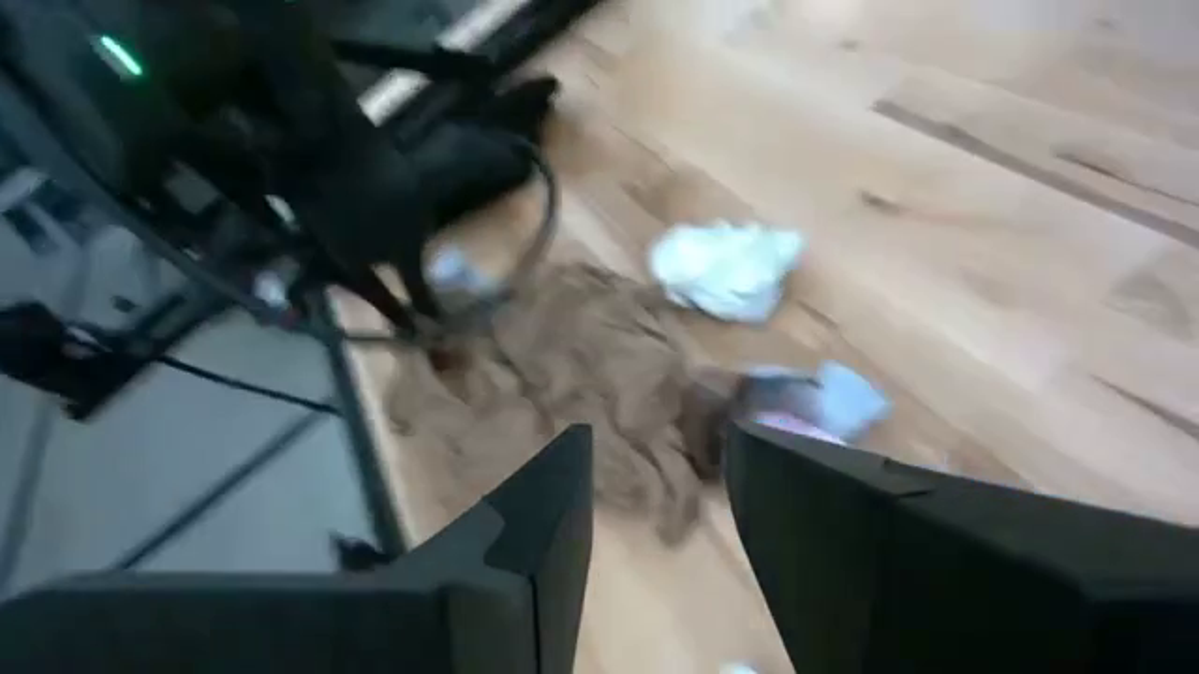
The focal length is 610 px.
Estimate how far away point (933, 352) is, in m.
0.27
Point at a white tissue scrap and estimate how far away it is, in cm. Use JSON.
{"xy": [722, 263], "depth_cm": 31.7}
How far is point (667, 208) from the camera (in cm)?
38.7
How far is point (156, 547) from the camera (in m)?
1.74
